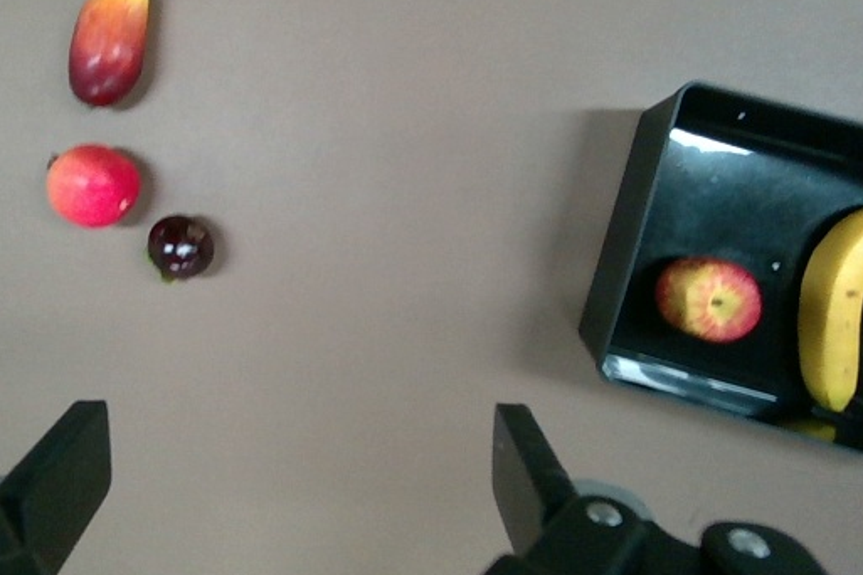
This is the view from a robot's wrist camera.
- finger-to-dark fruit near x=180, y=242 gap: 44 cm
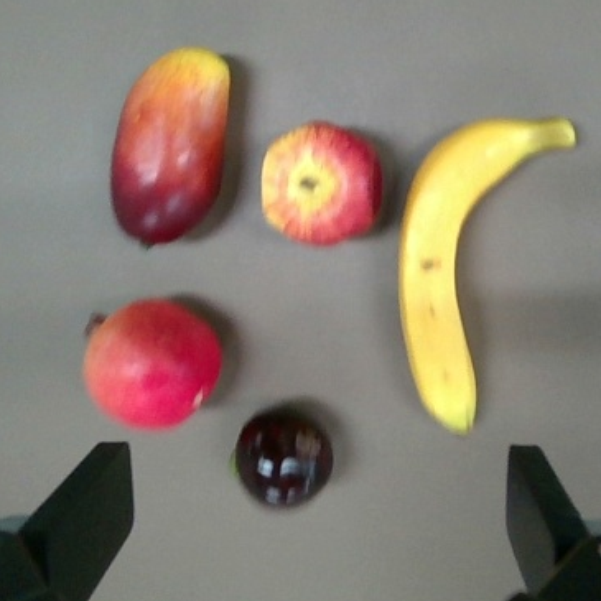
- finger-to-dark fruit near x=282, y=453 gap: 22 cm
